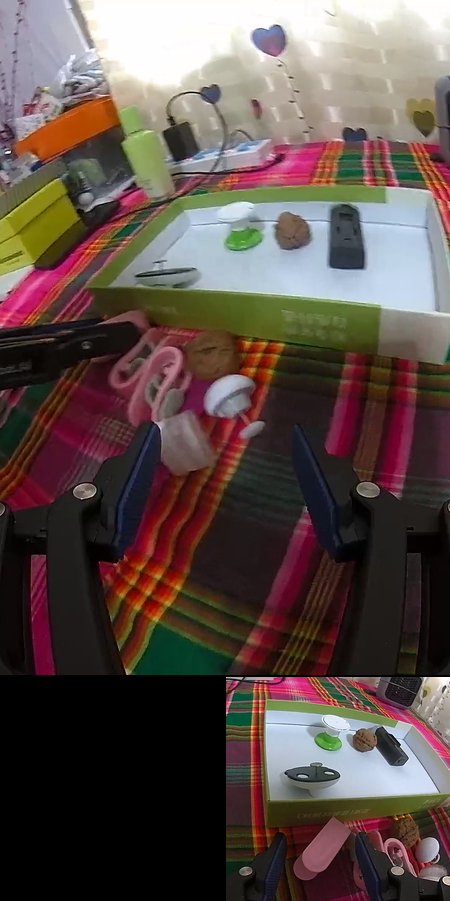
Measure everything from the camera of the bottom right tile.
Query: Can you tell me whether the grey heater @ (401, 682) or the pink flat case @ (323, 849) is closer to the camera?
Result: the pink flat case
Query: which of the green-sided white box @ (358, 809) and the black block @ (390, 745) does the camera see from farther away
Result: the black block
Query: What is the depth value of the green-footed white stand @ (330, 734)?
Result: ~192 millimetres
Query: How far away does the walnut @ (364, 739) sit from the point where this was shot?
Result: ~205 millimetres
Query: I'm about to grab the pink flat case @ (323, 849). How wide is it?
Result: ~17 millimetres
